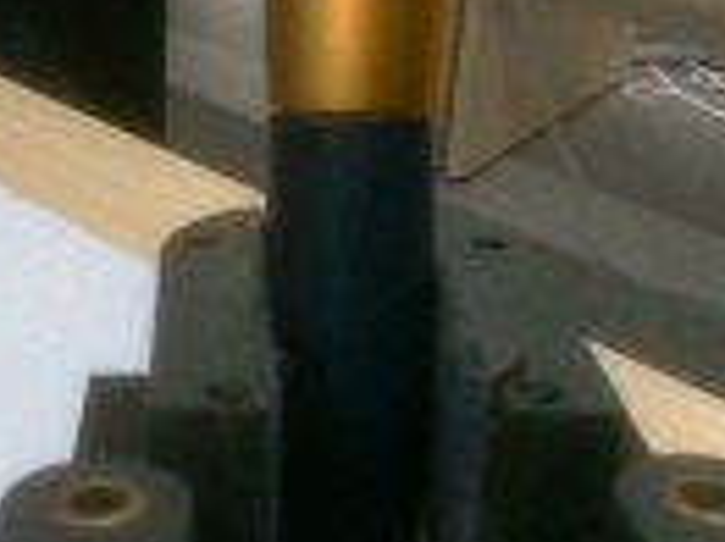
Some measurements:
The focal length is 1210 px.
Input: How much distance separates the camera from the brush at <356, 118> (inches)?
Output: 3.3
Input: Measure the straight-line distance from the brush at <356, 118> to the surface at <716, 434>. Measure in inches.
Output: 14.8
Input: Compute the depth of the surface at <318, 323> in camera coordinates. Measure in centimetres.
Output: 8.7
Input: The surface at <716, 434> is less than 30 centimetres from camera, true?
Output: No.
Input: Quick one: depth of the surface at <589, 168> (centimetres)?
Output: 207.2
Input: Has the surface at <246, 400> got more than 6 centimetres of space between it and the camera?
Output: Yes.
